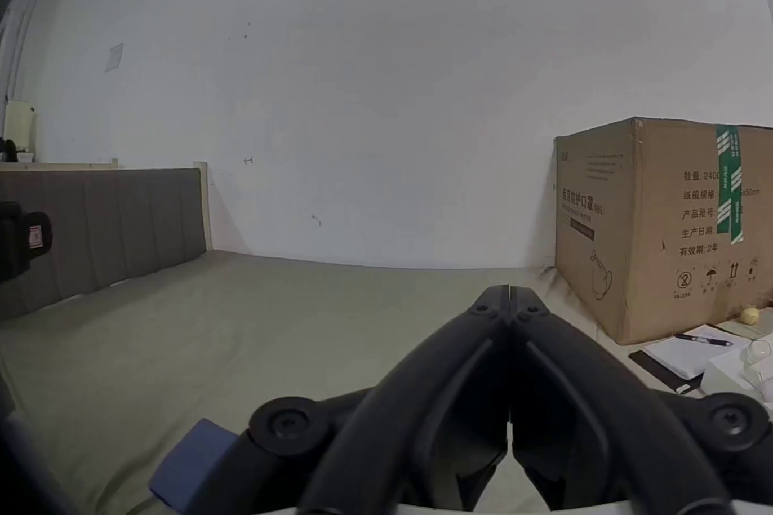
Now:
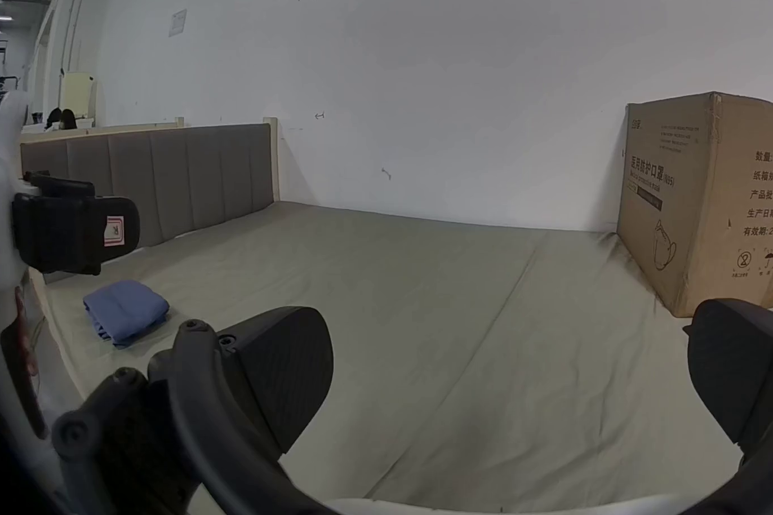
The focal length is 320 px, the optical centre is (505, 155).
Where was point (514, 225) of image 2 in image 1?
[449, 266]
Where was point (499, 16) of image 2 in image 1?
[424, 56]
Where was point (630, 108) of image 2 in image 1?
[558, 141]
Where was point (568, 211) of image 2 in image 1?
[504, 248]
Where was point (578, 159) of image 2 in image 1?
[509, 195]
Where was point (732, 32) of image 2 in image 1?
[657, 59]
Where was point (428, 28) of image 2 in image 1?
[354, 69]
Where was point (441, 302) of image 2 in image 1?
[373, 351]
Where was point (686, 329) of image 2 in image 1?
[632, 357]
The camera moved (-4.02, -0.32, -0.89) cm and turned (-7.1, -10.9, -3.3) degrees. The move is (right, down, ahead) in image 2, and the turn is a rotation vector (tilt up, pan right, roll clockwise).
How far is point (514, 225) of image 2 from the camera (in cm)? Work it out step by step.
Same point in image 1: (449, 266)
Lens distortion: small
With the camera's turn undone = (449, 266) rotated by (7.1, 10.9, 3.3) degrees = (506, 220)
Parallax in x = 506 - 514 = -8 px, too small to triangulate
Depth by eye ≈ 122.6 cm
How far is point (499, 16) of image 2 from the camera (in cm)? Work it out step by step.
Same point in image 1: (424, 56)
Lens distortion: too large to triangulate
Depth by eye ≈ 114.4 cm
